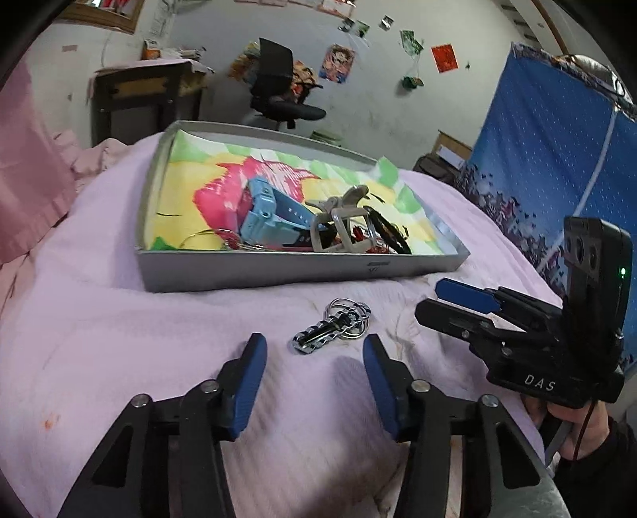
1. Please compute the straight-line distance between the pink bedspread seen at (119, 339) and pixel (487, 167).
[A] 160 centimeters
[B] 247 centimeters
A
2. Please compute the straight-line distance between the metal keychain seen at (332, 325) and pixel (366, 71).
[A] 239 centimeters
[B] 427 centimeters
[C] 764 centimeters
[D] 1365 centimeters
A
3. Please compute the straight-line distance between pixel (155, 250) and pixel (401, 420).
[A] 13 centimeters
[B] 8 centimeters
A
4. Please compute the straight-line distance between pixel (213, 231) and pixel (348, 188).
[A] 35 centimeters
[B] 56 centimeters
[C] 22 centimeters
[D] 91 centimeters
C
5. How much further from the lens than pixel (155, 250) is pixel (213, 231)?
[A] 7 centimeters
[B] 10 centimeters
A
